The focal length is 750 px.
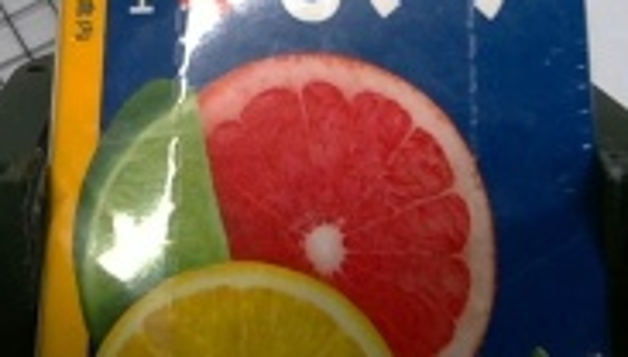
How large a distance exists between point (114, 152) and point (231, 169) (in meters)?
0.012

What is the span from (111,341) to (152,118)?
0.074 feet

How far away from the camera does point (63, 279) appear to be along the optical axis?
7.5cm

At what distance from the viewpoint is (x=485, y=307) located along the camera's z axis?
0.260 ft

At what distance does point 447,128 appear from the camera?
8.0 cm

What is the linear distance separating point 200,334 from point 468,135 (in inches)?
1.35

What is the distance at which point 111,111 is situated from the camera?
0.249 ft

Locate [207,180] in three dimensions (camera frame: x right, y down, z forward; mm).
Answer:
(-11, 0, 76)

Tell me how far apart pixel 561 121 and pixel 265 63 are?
0.032m

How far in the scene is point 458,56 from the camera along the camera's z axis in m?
0.082

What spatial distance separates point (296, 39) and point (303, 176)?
1.5 cm

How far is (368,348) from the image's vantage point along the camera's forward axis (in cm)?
7.7

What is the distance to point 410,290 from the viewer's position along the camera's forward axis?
78 mm

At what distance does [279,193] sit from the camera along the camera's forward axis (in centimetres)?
7.7

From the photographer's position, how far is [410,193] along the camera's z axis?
79 millimetres

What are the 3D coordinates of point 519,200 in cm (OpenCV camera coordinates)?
(2.1, 0.2, 8.1)

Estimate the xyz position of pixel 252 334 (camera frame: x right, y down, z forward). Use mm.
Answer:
(-6, 15, 75)
